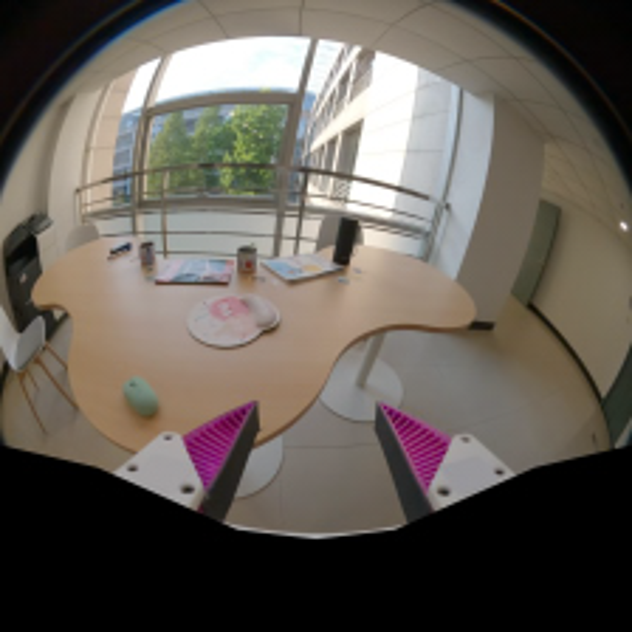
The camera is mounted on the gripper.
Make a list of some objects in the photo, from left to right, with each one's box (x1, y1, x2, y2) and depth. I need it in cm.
- green computer mouse: [124, 375, 158, 418]; 33.9 cm
- metal can: [138, 243, 155, 268]; 78.2 cm
- magazine: [155, 260, 234, 285]; 78.7 cm
- metal can: [237, 245, 257, 274]; 83.0 cm
- magazine: [262, 254, 344, 282]; 97.4 cm
- white chair: [316, 212, 364, 251]; 169.4 cm
- black speaker: [333, 217, 358, 265]; 98.7 cm

